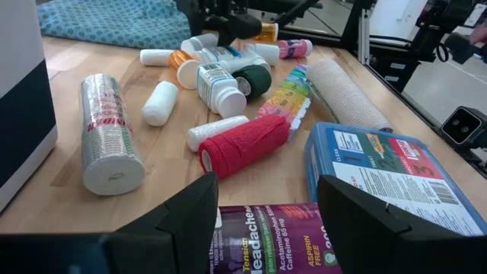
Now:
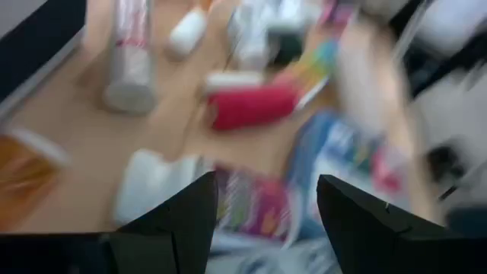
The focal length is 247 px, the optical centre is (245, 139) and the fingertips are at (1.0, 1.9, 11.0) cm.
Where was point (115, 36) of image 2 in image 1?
[86, 123]
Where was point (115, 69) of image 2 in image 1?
[90, 151]
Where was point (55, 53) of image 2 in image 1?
[25, 160]
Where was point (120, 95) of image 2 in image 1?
[102, 177]
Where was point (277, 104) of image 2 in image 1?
[269, 132]
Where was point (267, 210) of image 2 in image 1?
[301, 241]
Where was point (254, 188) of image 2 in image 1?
[274, 220]
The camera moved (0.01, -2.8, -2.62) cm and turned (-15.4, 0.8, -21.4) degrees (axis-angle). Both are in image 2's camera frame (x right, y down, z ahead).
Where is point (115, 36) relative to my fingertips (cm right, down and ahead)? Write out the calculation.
Match in image 1: (86, 123)
Lens distortion: small
With the camera's turn undone = (86, 123) rotated by (15.4, -0.8, 21.4) degrees = (98, -11)
Disparity in y = -11 − 36 = -47 px
Pixels from centre = -11 − 139 = -150 px
Depth = (focal length × move down − pixels from centre × move ahead) ÷ disparity = (247 × (-2.8) − (-150) × (-2.62)) ÷ (-47) = (-691.6 − 393) ÷ (-47) = -1084.6 ÷ (-47) = 23.1 cm
Right of the camera ≈ -12.4 cm
Down from the camera ≈ -9.7 cm
From the fingertips = (right, down, depth) − fingertips = (-12.4, -9.7, 23.1) − (1.0, 1.9, 11.0) = (-13.4, -11.6, 12.1) cm
Between the fingers? no
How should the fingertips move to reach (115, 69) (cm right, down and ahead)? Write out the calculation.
Match in image 1: (90, 151)
Lens distortion: small
With the camera's turn undone = (90, 151) rotated by (15.4, -0.8, 21.4) degrees = (96, 22)
Disparity in y = 22 − 69 = -47 px
Pixels from centre = 22 − 139 = -117 px
Depth = (focal length × move down − pixels from centre × move ahead) ÷ disparity = (247 × (-2.8) − (-117) × (-2.62)) ÷ (-47) = (-691.6 − 306.54) ÷ (-47) = -998.14 ÷ (-47) = 21.2 cm
Right of the camera ≈ -11.3 cm
Down from the camera ≈ -6.1 cm
From the fingertips = (right, down, depth) − fingertips = (-11.3, -6.1, 21.2) − (1.0, 1.9, 11.0) = (-12.3, -8.0, 10.2) cm
Between the fingers? no
